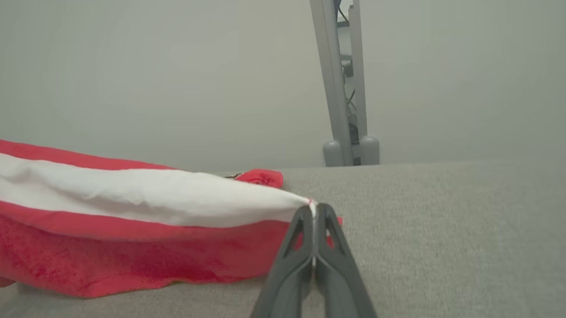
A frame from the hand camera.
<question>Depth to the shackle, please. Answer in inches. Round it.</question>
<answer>No shackle visible</answer>
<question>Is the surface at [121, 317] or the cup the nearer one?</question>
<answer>No cup in view</answer>
<question>Distance of the grey upright column from the lens? Answer in inches. Round it.</question>
<answer>20 in</answer>
